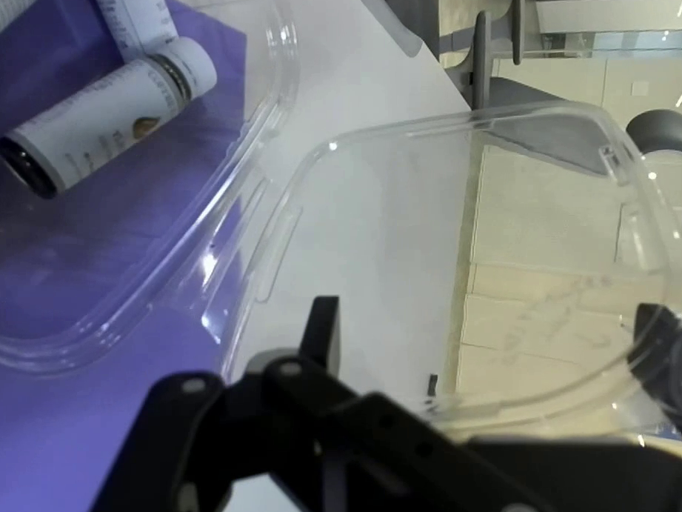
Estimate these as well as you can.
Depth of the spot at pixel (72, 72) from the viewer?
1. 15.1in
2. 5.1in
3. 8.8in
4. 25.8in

3

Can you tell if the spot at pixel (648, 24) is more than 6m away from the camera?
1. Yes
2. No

2

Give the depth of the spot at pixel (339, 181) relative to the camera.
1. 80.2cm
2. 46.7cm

2

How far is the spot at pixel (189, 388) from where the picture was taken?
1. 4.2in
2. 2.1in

1

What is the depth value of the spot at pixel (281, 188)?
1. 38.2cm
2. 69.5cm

1

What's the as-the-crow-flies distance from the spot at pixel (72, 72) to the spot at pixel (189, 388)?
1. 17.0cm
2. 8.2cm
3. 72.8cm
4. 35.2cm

1

